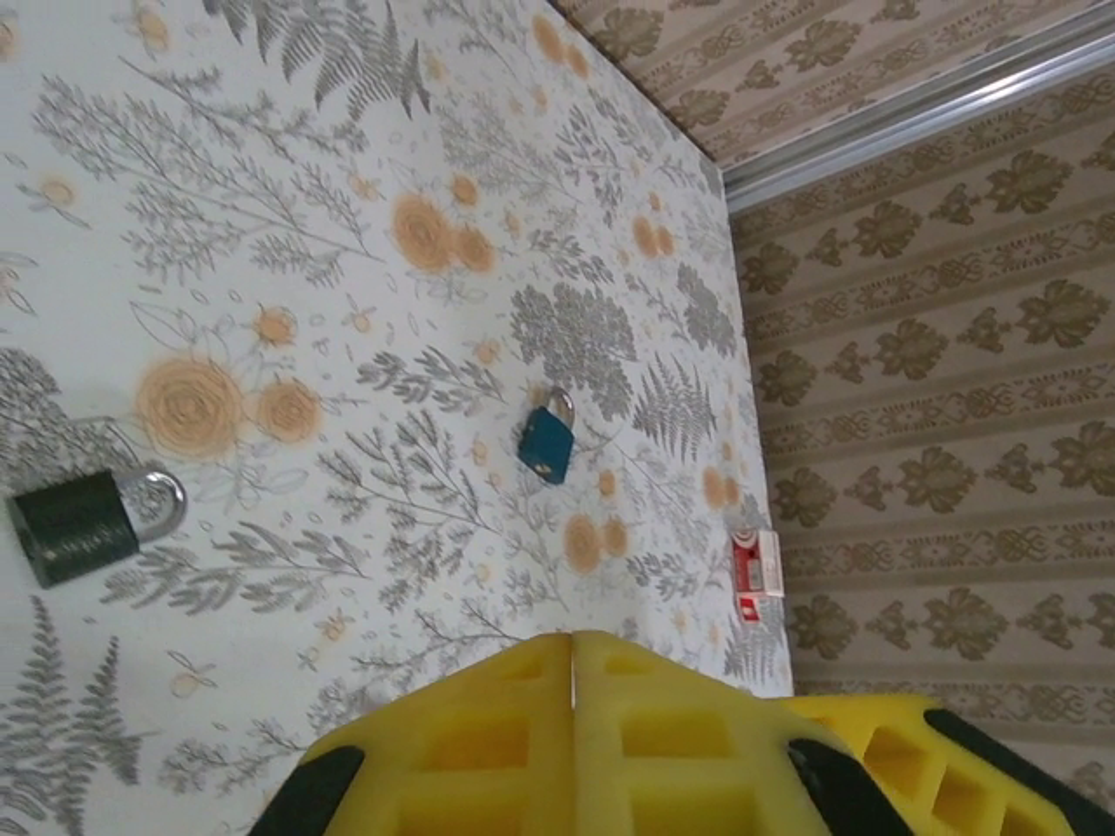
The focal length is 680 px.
- I'm wondering whether the dark padlock at (x=75, y=530) is less wide than 0.62 in.
- no
- closer one? the small blue padlock at (x=547, y=434) / the dark padlock at (x=75, y=530)
- Between the small blue padlock at (x=547, y=434) and the dark padlock at (x=75, y=530), the one closer to the camera is the dark padlock.
